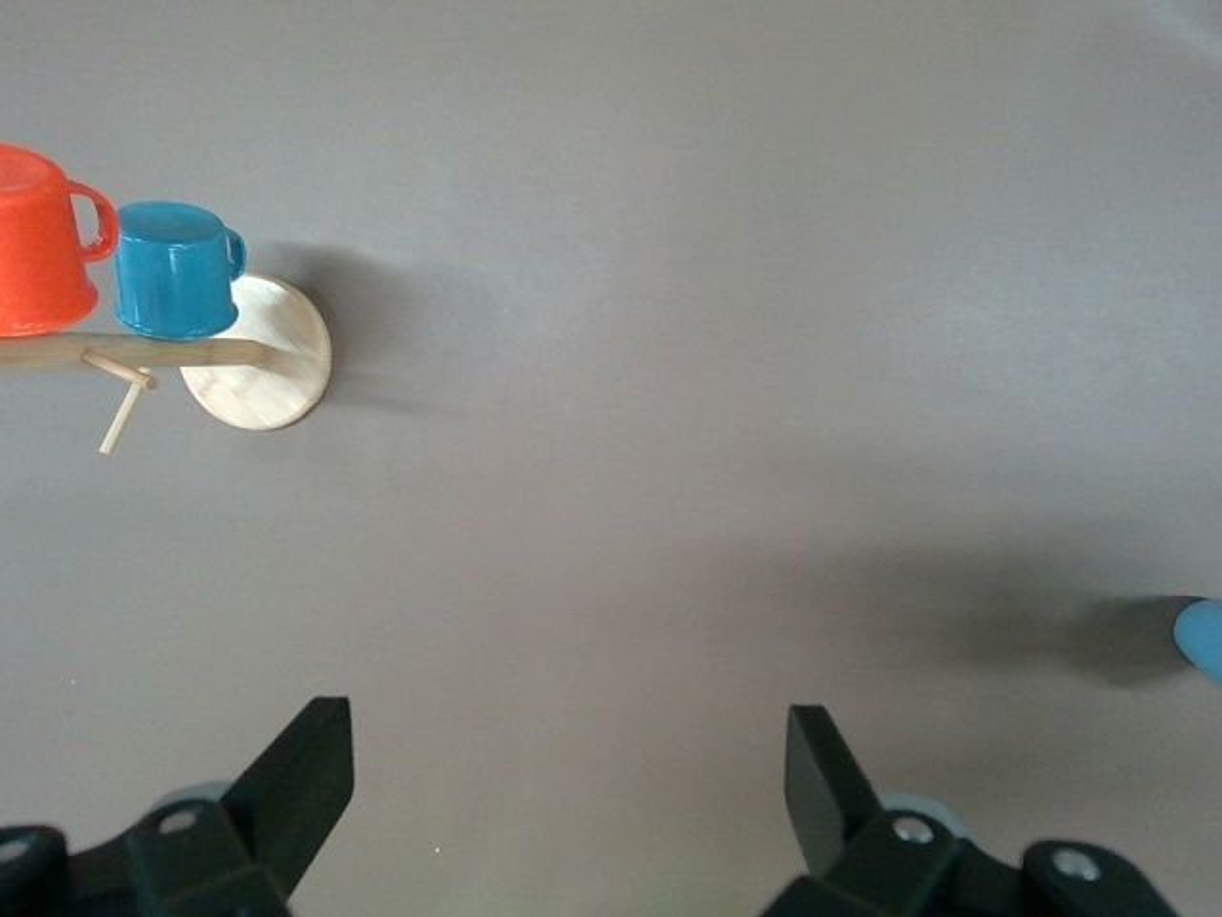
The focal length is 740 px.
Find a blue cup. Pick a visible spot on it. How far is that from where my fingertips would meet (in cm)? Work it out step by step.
Where the fingertips would meet: at (570, 746), depth ~ 16.4 cm
Blue cup: at (180, 258), depth ~ 46.6 cm
Forward = object depth - fingertip depth = 46.6 - 16.4 = 30.2 cm
Right of the fingertips ~ -26.7 cm
Down from the fingertips ~ -19.4 cm
Total distance = sqrt(forward**2 + right**2 + down**2) = sqrt(30.2**2 + (-26.7)**2 + (-19.4)**2) = 44.7 cm
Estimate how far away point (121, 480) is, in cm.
65.7
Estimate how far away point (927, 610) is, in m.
0.637
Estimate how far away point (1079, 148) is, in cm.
57.5
